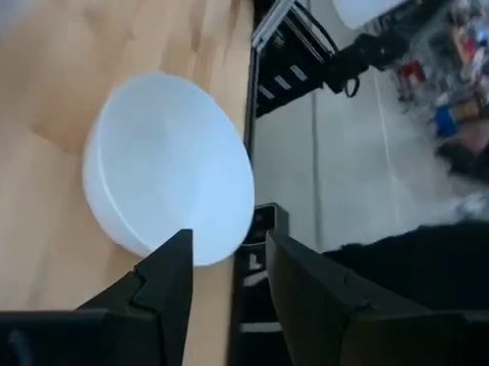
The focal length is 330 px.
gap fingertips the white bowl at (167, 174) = 21.6 cm.
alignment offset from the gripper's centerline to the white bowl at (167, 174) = Left 4.3 cm; down 4.3 cm.
